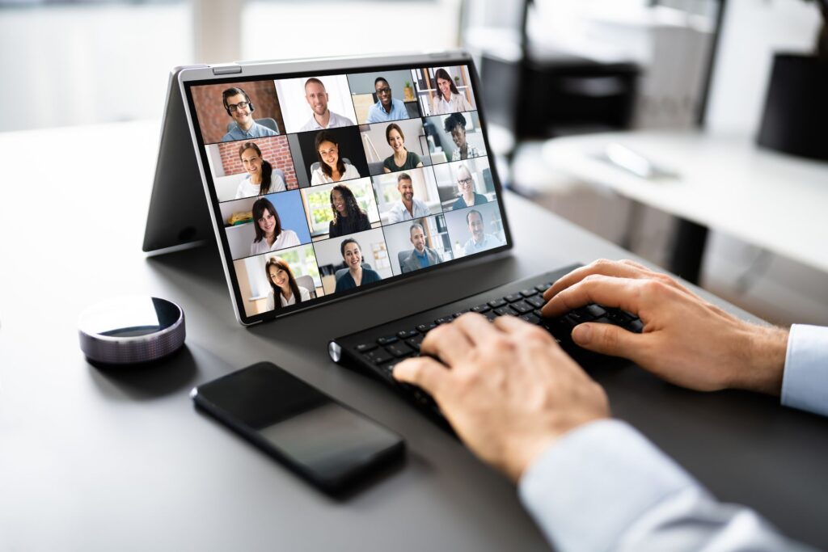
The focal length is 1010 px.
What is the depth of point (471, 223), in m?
0.97
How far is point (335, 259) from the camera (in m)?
0.87
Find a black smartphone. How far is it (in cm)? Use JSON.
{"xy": [301, 425], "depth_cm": 70.2}
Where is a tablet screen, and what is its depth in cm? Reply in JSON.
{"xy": [344, 179], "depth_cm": 87.6}
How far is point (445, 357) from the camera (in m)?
0.73
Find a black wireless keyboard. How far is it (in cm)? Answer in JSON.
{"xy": [489, 305], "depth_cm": 85.8}
